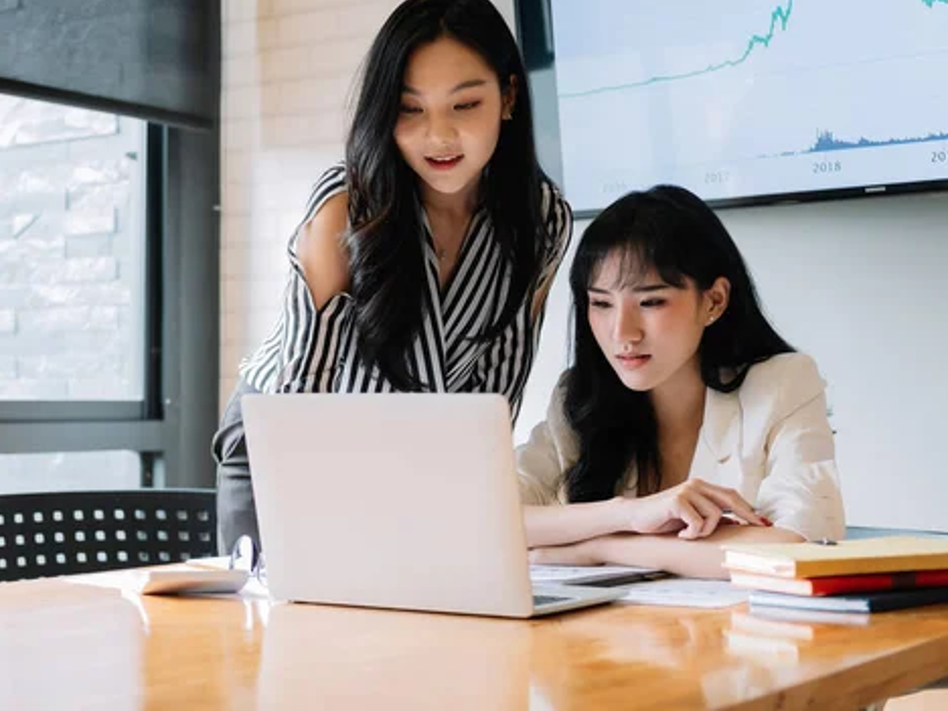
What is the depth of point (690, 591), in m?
1.569
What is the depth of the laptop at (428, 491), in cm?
146.9
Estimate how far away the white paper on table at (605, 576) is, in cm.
172.0
